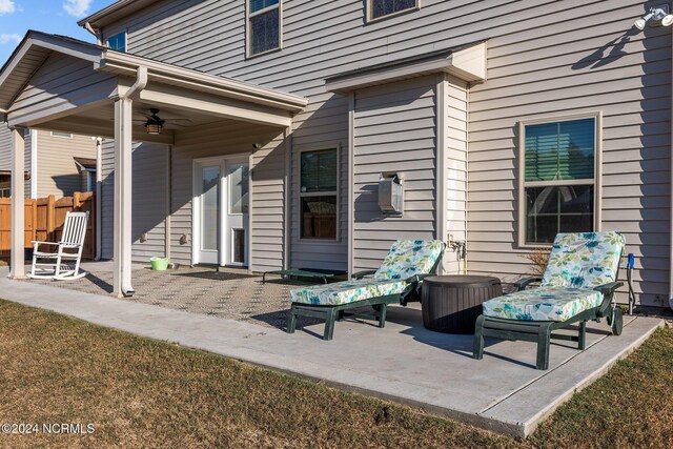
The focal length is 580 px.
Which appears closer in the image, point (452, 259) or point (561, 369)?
point (561, 369)

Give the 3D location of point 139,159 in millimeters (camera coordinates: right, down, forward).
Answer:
(-4400, -1455, 12891)

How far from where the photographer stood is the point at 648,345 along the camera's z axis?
16.4 feet

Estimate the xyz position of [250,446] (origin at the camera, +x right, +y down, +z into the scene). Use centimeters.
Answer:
(-45, 116, 302)

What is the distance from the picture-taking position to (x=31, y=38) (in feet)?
28.8

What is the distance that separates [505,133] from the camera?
23.9 feet

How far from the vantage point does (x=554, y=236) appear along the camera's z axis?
6.88 metres

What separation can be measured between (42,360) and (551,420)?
12.7 ft

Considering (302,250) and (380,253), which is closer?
(380,253)

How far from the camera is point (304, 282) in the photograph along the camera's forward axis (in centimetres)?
921

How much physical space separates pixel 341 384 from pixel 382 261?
12.9 ft

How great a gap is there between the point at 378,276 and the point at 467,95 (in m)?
2.78

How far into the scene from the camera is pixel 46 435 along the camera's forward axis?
319 cm

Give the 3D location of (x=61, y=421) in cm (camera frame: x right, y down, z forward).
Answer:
(-161, 115, 338)

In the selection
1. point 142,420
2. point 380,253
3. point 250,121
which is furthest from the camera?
point 250,121

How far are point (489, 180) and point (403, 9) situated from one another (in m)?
2.91

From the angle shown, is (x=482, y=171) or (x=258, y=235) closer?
(x=482, y=171)

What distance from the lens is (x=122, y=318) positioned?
623 cm

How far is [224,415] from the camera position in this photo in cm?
342

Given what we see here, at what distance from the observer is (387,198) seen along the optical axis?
7.35m

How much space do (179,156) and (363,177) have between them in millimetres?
5422

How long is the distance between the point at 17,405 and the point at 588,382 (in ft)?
12.2

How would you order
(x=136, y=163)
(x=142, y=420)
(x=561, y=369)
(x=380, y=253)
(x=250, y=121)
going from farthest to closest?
(x=136, y=163)
(x=250, y=121)
(x=380, y=253)
(x=561, y=369)
(x=142, y=420)
